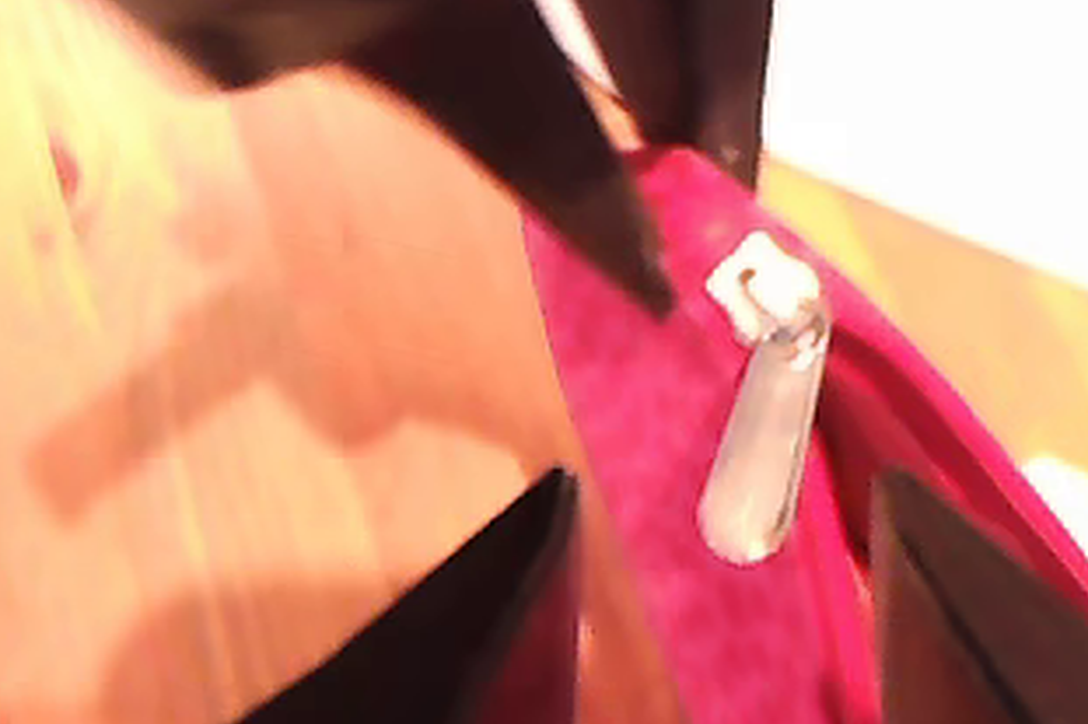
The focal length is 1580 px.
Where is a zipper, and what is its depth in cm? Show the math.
Position in the image: (767, 292)
Edges: (758, 562), (772, 240)
Size in pixels = sqrt((772 - 758)^2 + (562 - 240)^2) = 322 px
Actual size ≈ 4.1 cm
Depth = focal length * actual size / size in pixels = 1580 * 4.1 / 322 = 20.1 cm
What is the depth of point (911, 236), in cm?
41.4
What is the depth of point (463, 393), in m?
0.383
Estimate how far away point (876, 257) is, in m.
0.410
